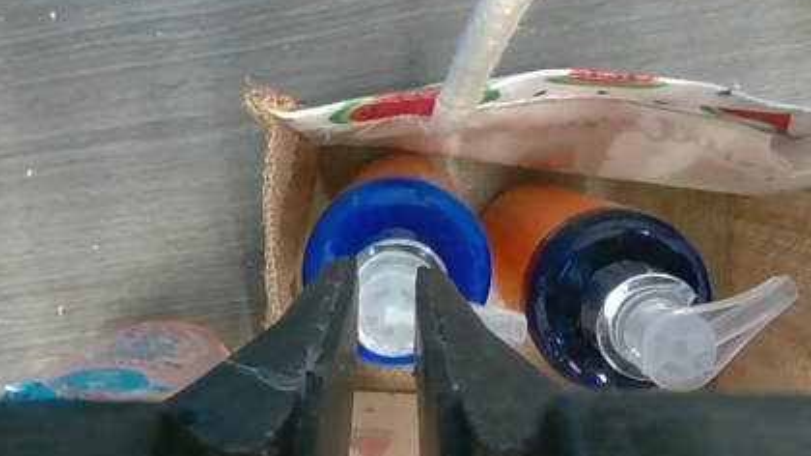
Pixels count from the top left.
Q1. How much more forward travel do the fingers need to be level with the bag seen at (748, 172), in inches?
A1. 4.3

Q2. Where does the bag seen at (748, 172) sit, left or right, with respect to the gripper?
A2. right

